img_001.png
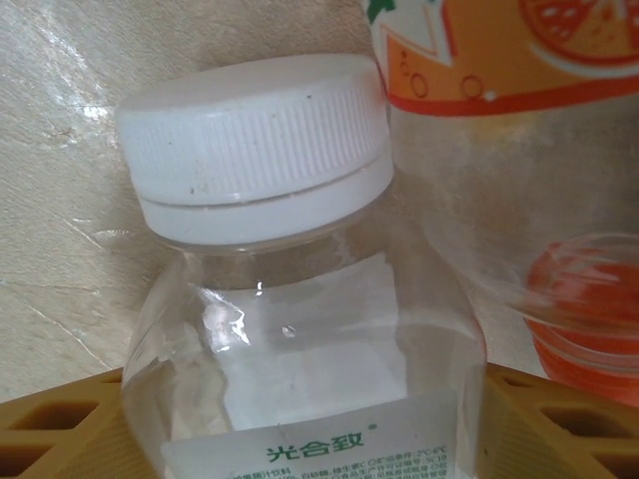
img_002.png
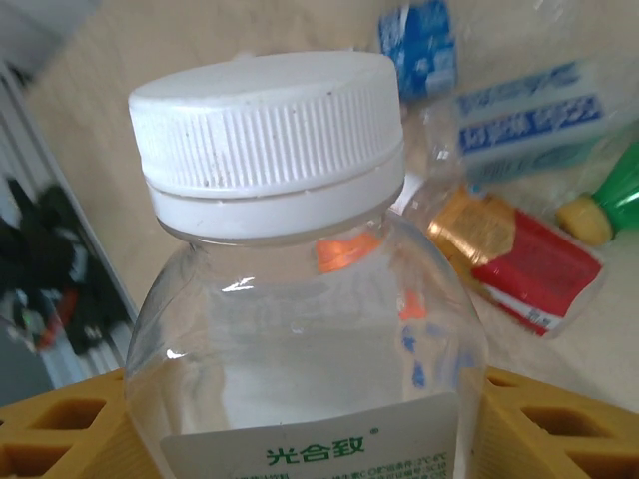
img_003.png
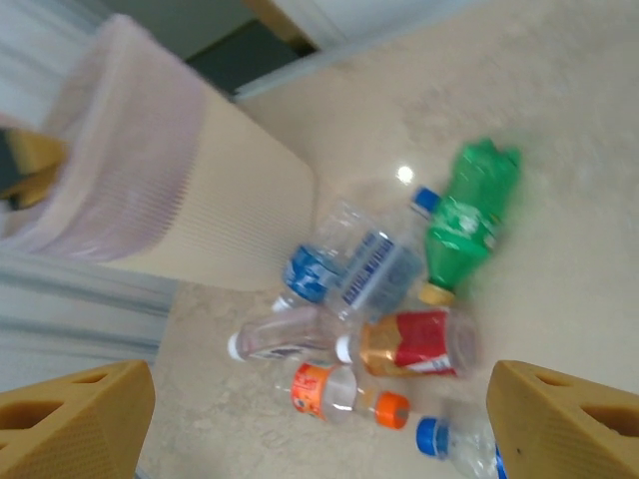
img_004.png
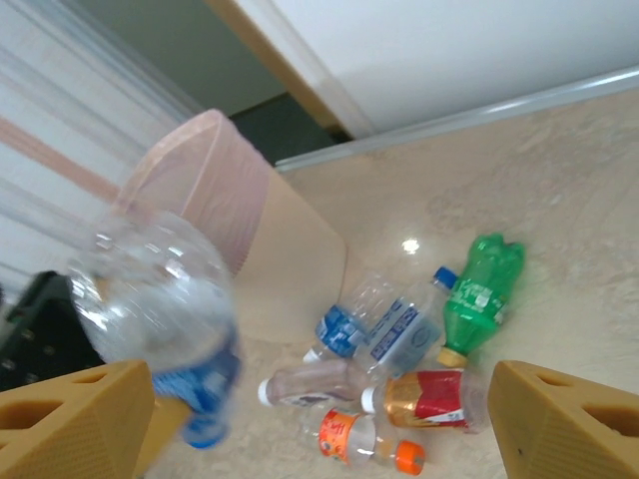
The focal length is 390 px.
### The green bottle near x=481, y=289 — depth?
422 mm

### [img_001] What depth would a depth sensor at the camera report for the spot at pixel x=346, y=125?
61 mm

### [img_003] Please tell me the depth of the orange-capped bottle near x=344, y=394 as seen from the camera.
394 mm

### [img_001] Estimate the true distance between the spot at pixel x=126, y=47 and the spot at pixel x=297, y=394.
70 mm

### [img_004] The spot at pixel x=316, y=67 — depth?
760 mm

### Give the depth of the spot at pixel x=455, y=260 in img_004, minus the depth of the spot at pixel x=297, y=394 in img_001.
465 mm

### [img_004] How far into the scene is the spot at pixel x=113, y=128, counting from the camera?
764 mm

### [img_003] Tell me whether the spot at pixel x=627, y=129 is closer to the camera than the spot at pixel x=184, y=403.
Yes

